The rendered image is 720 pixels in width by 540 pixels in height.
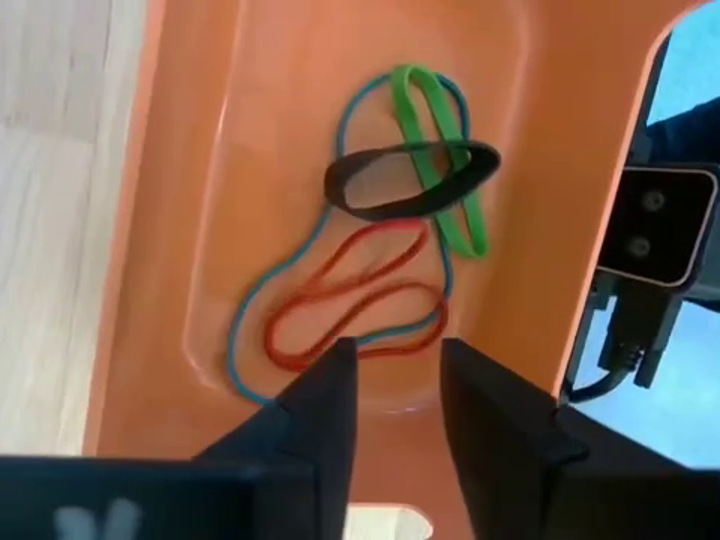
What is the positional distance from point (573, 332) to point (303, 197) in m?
0.102

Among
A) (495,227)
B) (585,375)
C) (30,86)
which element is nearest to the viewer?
(30,86)

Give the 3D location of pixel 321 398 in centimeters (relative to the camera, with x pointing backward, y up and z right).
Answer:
(-7.4, -2.0, -0.6)

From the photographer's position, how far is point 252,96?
0.531 ft

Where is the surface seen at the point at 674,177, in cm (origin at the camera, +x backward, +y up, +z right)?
(-18.1, 3.4, 11.4)

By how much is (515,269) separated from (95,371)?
0.484ft

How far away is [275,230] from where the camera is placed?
0.171m

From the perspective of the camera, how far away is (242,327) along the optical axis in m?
0.174

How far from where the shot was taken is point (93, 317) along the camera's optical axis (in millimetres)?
160

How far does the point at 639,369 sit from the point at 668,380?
43.50 inches

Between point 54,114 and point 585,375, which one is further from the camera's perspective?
point 585,375

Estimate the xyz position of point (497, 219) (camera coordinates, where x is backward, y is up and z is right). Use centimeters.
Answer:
(-19.6, 2.0, 5.4)

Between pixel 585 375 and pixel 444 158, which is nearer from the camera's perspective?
pixel 444 158

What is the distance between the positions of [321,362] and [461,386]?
0.085 ft

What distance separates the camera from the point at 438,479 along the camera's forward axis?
16.1 cm

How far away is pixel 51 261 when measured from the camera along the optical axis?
0.501 feet

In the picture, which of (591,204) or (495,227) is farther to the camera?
(495,227)

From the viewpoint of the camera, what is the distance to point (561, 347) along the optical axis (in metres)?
0.164

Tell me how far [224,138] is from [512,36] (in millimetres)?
114

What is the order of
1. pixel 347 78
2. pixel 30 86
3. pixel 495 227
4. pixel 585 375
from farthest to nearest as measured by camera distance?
pixel 585 375, pixel 495 227, pixel 347 78, pixel 30 86

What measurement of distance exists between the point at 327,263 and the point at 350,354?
0.289ft

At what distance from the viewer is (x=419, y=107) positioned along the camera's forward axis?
18.1 cm

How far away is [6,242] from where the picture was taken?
0.483 ft
